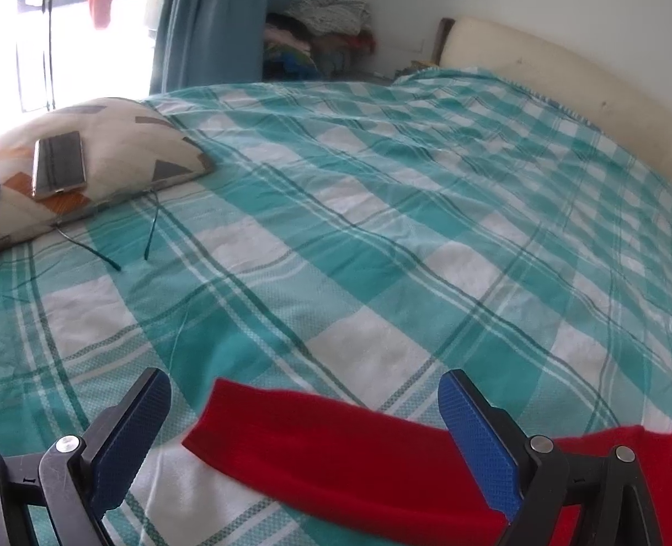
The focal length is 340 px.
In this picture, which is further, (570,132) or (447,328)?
(570,132)

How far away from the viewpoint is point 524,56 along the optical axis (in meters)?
1.119

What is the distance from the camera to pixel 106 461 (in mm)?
58

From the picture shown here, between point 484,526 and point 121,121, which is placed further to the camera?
point 121,121

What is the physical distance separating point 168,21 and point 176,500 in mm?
1816

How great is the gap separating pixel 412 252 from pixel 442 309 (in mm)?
82

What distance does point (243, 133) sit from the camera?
1.844ft

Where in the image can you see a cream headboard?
(609, 92)

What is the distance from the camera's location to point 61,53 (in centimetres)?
109.0

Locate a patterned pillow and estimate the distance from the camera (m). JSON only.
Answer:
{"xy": [107, 152], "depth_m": 0.362}

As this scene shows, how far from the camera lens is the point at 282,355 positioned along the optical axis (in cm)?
24.8

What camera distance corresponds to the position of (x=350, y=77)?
1824mm

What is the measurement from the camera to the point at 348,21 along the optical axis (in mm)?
1564

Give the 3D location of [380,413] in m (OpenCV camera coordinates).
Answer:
(0.033, 0.098, 0.225)

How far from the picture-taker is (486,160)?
2.418 ft

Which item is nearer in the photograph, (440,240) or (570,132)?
(440,240)

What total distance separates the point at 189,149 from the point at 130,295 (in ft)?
0.905

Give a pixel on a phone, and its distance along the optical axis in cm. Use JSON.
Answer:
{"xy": [58, 164], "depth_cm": 31.9}

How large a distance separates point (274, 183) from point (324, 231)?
12.1 centimetres

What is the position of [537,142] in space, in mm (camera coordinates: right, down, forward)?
(733, -462, 1003)
